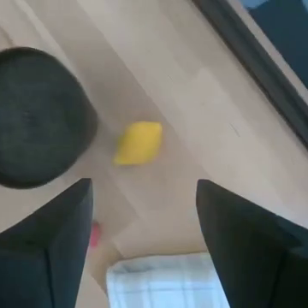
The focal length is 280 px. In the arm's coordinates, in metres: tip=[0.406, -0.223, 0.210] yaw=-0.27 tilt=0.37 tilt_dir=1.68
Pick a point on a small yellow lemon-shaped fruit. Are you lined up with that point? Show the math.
Small yellow lemon-shaped fruit: at (139, 142)
Spot straight below the gripper: (154, 167)
Offset right in the image ≈ -0.015 m
Offset up in the image ≈ 0.029 m
Image right, in the arm's axes = (cos(yaw), sin(yaw)) = (cos(-0.27), sin(-0.27)) = (0.964, -0.267)
Image up, in the arm's axes = (-sin(yaw), cos(yaw)) = (0.267, 0.964)
Move = offset right × image right + offset up × image up = -0.015 × (0.964, -0.267) + 0.029 × (0.267, 0.964) = (-0.007, 0.032) m
Goal = tip + move = (0.406, -0.223) + (-0.007, 0.032) = (0.399, -0.191) m
Distance to move = √((-0.007)² + 0.032²) = 0.033 m
Lined up (within 0.02 m)? 0.033 ≥ 0.02, so no
